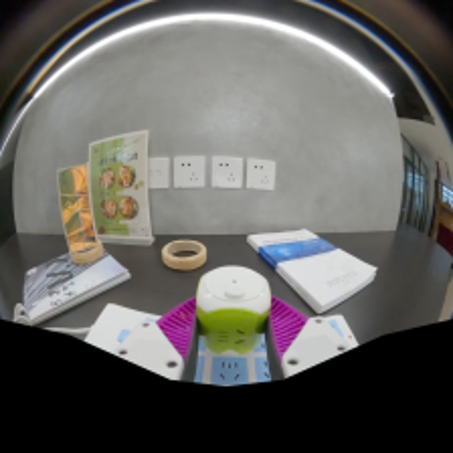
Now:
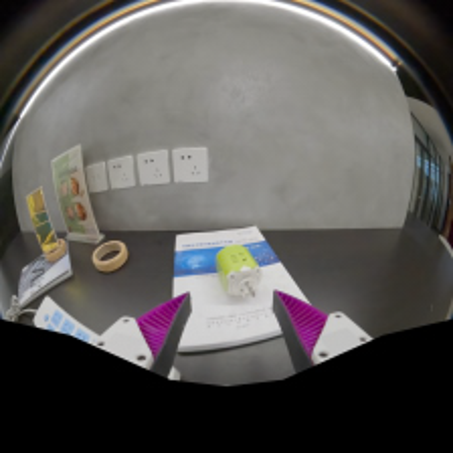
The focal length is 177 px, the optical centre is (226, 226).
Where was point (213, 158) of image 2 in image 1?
[278, 171]
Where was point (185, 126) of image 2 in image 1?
[258, 140]
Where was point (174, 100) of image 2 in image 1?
[250, 115]
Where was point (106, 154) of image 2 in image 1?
[170, 150]
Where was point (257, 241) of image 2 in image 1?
[315, 238]
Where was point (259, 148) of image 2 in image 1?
[310, 167]
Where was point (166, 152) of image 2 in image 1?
[241, 160]
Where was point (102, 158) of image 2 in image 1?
[165, 153]
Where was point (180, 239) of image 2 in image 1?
[256, 238]
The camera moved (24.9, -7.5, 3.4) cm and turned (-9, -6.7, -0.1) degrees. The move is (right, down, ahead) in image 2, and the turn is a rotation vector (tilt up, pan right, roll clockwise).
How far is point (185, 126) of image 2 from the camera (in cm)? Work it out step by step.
Match in image 1: (258, 140)
Lens distortion: too large to triangulate
Depth ≈ 37.9 cm
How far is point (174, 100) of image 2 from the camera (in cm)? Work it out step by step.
Match in image 1: (250, 115)
Lens distortion: too large to triangulate
Depth ≈ 34.3 cm
